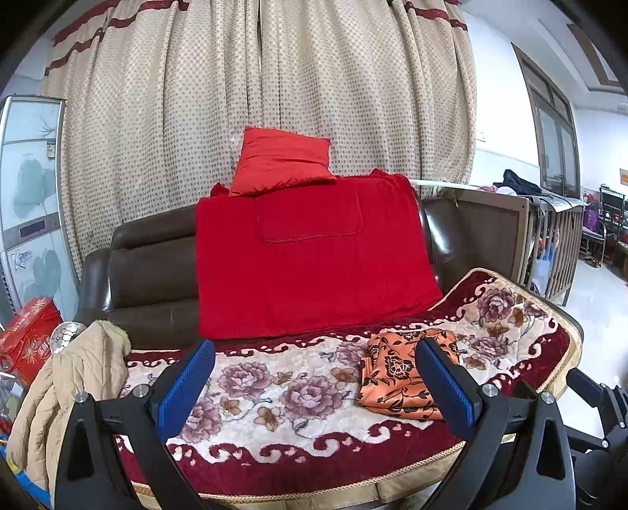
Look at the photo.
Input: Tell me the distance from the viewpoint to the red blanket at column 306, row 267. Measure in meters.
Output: Roughly 0.82 meters.
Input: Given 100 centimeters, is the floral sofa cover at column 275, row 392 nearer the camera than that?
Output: yes
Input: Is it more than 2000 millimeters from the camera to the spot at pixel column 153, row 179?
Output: no
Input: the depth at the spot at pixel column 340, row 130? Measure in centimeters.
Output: Looks like 104 centimeters.
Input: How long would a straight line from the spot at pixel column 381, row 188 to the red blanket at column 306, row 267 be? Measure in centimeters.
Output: Just about 44 centimeters.
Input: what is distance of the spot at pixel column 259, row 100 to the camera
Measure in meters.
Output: Looks like 0.93 meters.
